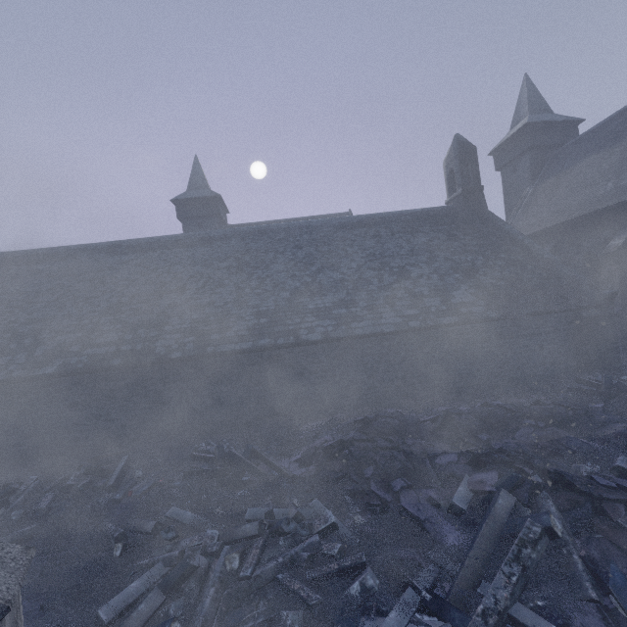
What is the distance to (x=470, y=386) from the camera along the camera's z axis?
11.6m

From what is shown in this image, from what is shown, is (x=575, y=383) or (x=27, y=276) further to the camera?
(x=27, y=276)

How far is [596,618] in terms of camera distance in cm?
341

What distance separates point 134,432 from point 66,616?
7.64 m

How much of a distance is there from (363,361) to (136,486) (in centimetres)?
760

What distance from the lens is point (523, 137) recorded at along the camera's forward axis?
2292cm

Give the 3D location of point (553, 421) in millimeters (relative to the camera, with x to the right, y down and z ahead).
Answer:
(5662, 2559, 7410)

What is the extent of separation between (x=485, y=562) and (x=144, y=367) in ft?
35.0

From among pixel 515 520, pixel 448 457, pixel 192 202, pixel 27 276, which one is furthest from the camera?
pixel 192 202

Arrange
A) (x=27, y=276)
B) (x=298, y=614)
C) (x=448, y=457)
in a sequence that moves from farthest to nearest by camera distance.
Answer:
(x=27, y=276) > (x=448, y=457) > (x=298, y=614)

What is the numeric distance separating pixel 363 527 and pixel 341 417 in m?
5.62

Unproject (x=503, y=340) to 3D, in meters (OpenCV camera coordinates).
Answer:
(7.10, 1.01, 11.74)

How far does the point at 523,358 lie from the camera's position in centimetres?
1178

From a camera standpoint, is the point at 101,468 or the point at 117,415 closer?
the point at 101,468

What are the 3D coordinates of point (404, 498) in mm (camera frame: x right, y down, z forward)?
(1514, 3086, 5238)

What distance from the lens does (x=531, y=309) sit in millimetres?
11758

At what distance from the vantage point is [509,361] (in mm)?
11750

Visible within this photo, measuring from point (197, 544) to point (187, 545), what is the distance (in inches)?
7.6

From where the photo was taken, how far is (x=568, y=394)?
10.3 meters

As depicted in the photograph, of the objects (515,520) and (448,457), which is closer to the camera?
(515,520)

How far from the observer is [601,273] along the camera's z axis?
16422 mm

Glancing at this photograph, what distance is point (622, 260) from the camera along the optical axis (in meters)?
14.1

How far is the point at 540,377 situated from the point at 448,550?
1016 centimetres
